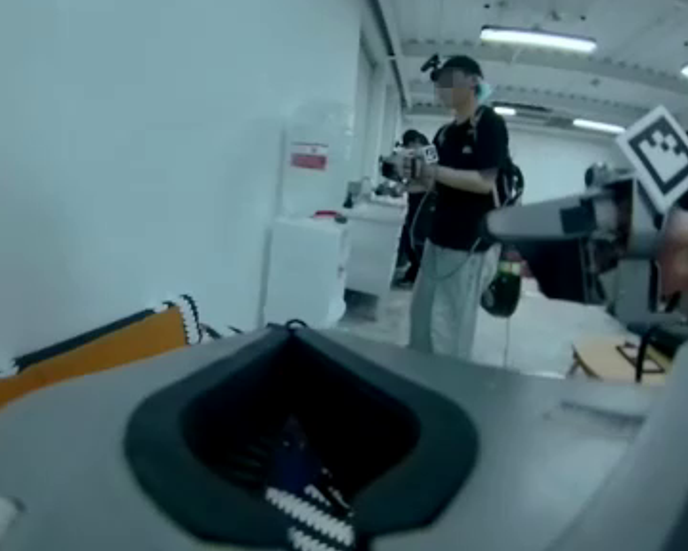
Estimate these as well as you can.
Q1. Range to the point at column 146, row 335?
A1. 57.4 cm

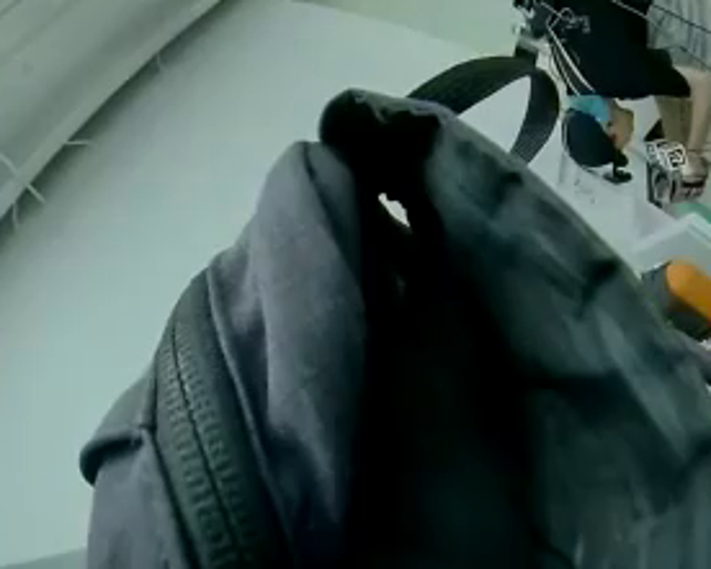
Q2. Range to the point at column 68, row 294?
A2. 135.3 cm

